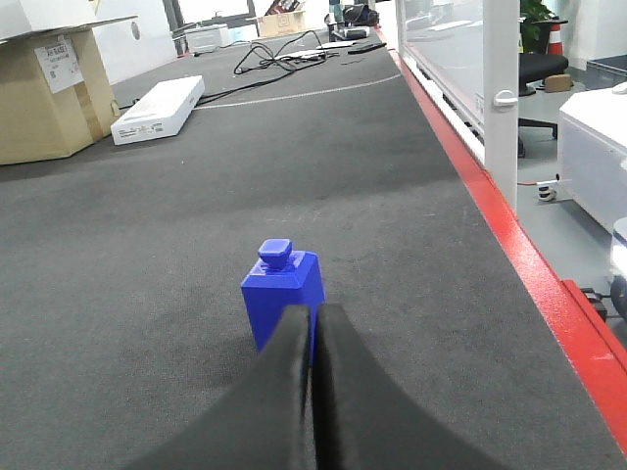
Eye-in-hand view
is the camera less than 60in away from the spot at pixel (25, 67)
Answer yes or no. Yes.
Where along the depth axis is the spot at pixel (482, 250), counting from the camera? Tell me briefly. The camera is 18.0in from the spot at pixel (482, 250).
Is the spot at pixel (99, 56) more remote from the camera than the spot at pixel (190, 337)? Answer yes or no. Yes.
